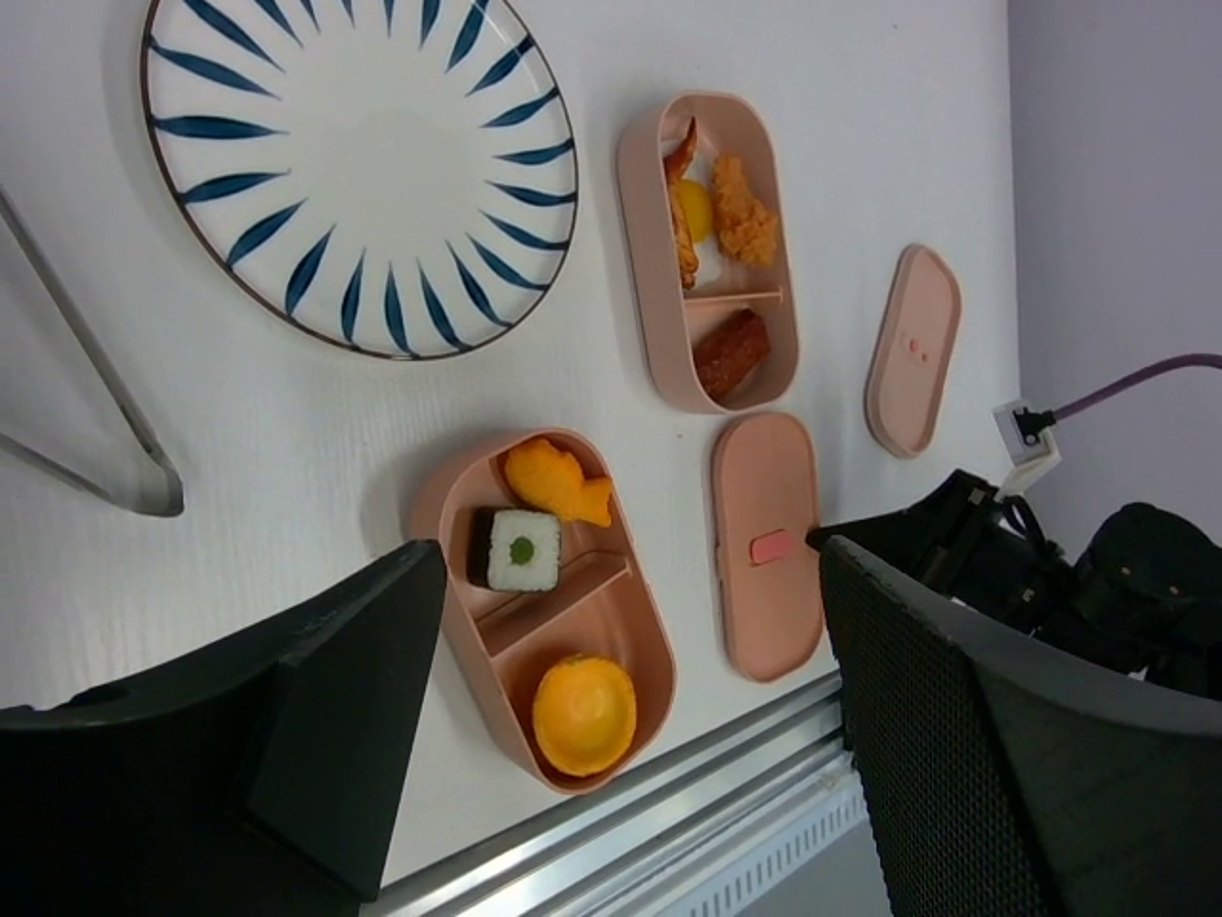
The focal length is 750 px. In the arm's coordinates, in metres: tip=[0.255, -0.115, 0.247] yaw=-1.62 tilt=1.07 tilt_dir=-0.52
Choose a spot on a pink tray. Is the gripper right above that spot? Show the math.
Pink tray: at (506, 639)
Where the gripper would land: (296, 516)
Error right in the picture ~ 0.094 m
Error up in the picture ~ -0.062 m
Picture right, in the arm's axes = (cos(yaw), sin(yaw)) = (cos(-1.62), sin(-1.62)) = (-0.049, -0.999)
Picture up, in the arm's axes = (-sin(yaw), cos(yaw)) = (0.999, -0.049)
Move = error right * picture right + error up * picture up = 0.094 * (-0.049, -0.999) + (-0.062) * (0.999, -0.049) = (-0.067, -0.091) m
Target = tip + move = (0.255, -0.115) + (-0.067, -0.091) = (0.188, -0.206) m
Distance to move = sqrt((-0.067)**2 + (-0.091)**2) = 0.113 m
Lined up (within 0.02 m)? 0.113 >= 0.02, so no
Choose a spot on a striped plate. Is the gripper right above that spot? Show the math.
Striped plate: at (367, 157)
Where the gripper would land: (296, 516)
Error right in the picture ~ 0.027 m
Error up in the picture ~ 0.166 m
Picture right, in the arm's axes = (cos(yaw), sin(yaw)) = (cos(-1.62), sin(-1.62)) = (-0.049, -0.999)
Picture up, in the arm's axes = (-sin(yaw), cos(yaw)) = (0.999, -0.049)
Move = error right * picture right + error up * picture up = 0.027 * (-0.049, -0.999) + 0.166 * (0.999, -0.049) = (0.165, -0.035) m
Target = tip + move = (0.255, -0.115) + (0.165, -0.035) = (0.420, -0.150) m
Distance to move = sqrt(0.165**2 + (-0.035)**2) = 0.169 m
Lined up (within 0.02 m)? 0.169 >= 0.02, so no
